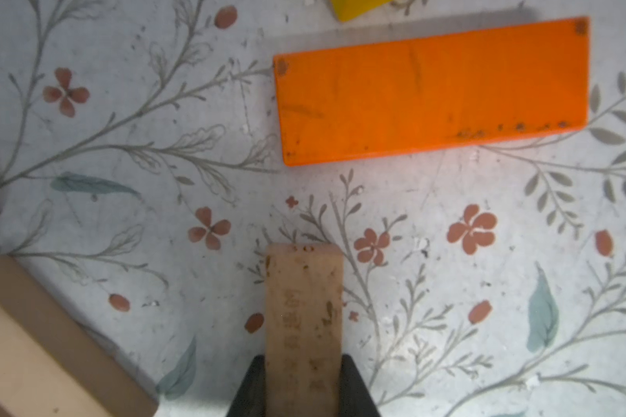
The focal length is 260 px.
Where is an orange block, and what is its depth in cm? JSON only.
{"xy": [477, 87], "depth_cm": 7.4}
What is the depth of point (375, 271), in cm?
9.3
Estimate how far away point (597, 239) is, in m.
0.092
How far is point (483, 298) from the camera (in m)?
0.095
